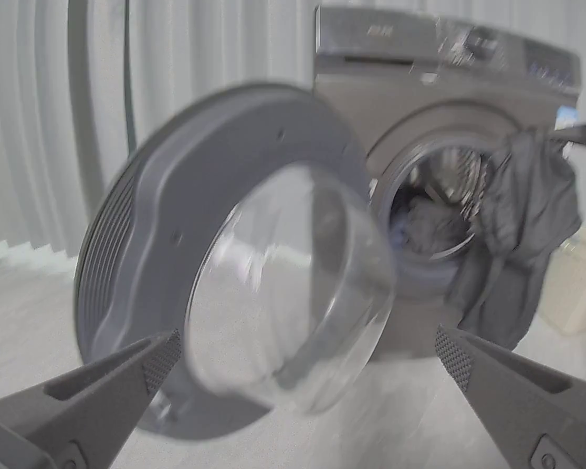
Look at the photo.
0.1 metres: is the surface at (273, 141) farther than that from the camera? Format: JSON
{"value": true}
